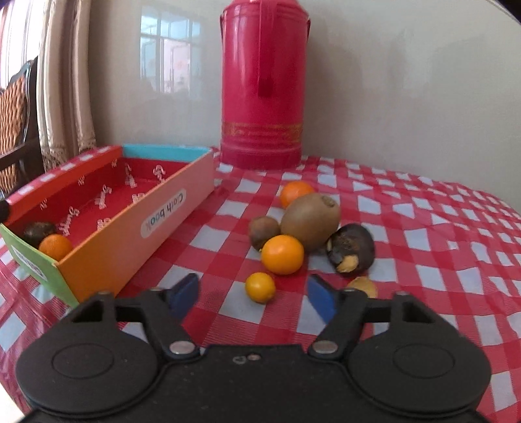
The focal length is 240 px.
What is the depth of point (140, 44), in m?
0.45
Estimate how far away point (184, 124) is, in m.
0.54
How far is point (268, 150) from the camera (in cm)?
37.1
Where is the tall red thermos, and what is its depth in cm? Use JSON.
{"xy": [264, 81], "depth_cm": 30.1}
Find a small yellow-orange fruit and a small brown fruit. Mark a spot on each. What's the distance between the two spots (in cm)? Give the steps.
Small yellow-orange fruit: at (260, 287), depth ≈ 15.8 cm
Small brown fruit: at (264, 232), depth ≈ 20.5 cm
Offset across the image ≈ 3.5 cm
Depth offset = 20.5 - 15.8 = 4.7 cm
Total distance = sqrt(offset across the image^2 + depth offset^2) = sqrt(3.5^2 + 4.7^2) = 5.9 cm
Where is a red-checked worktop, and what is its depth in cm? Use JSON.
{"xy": [423, 247], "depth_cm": 21.9}
